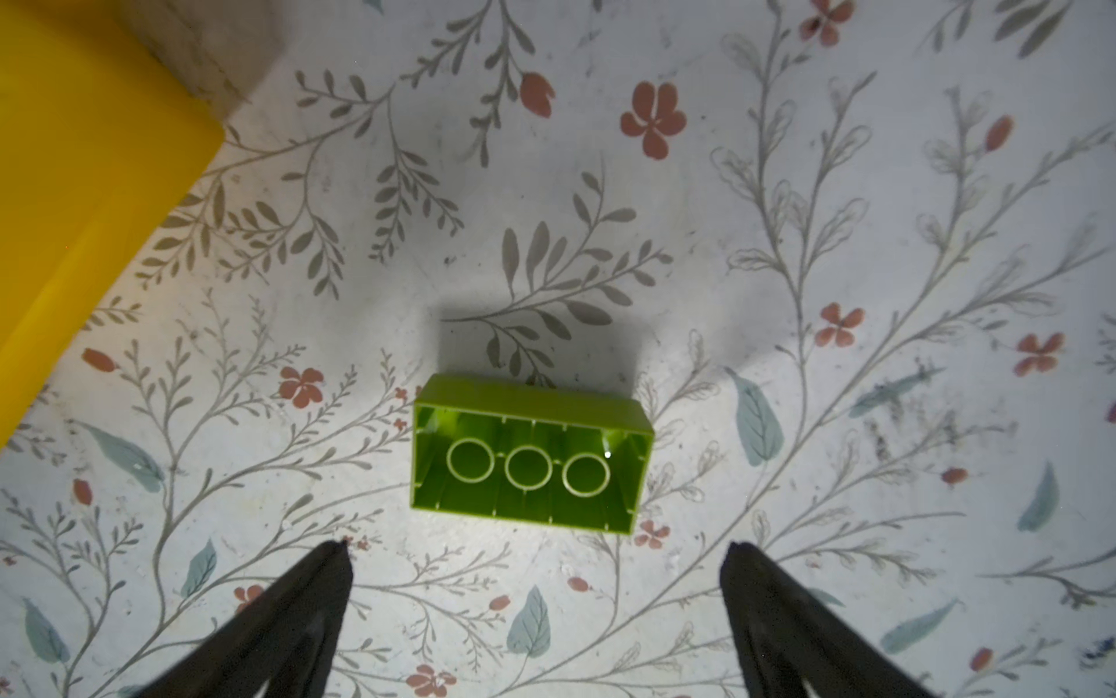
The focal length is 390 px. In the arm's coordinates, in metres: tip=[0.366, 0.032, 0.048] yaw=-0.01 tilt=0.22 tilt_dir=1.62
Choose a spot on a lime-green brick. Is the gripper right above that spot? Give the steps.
Lime-green brick: at (517, 452)
Spot straight below the gripper: (544, 515)
Error right in the picture ≈ -0.008 m
Error up in the picture ≈ 0.017 m
Picture right, in the arm's axes = (cos(yaw), sin(yaw)) = (cos(-0.01), sin(-0.01)) = (1.000, -0.010)
Picture up, in the arm's axes = (-sin(yaw), cos(yaw)) = (0.010, 1.000)
Move = error right × picture right + error up × picture up = -0.008 × (1.000, -0.010) + 0.017 × (0.010, 1.000) = (-0.008, 0.017) m
Goal = tip + move = (0.366, 0.032) + (-0.008, 0.017) = (0.358, 0.049) m
Length of the move = √((-0.008)² + 0.017²) = 0.019 m
Lined up (within 0.02 m)? 0.019 < 0.02, so yes
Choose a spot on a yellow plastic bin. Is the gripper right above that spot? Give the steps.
Yellow plastic bin: at (110, 139)
Spot straight below the gripper: (544, 515)
Error right in the picture ≈ -0.083 m
Error up in the picture ≈ 0.088 m
Picture right, in the arm's axes = (cos(yaw), sin(yaw)) = (cos(-0.01), sin(-0.01)) = (1.000, -0.010)
Picture up, in the arm's axes = (-sin(yaw), cos(yaw)) = (0.010, 1.000)
Move = error right × picture right + error up × picture up = -0.083 × (1.000, -0.010) + 0.088 × (0.010, 1.000) = (-0.082, 0.089) m
Goal = tip + move = (0.366, 0.032) + (-0.082, 0.089) = (0.284, 0.121) m
Length of the move = √((-0.082)² + 0.089²) = 0.121 m
Lined up (within 0.02 m)? 0.121 ≥ 0.02, so no
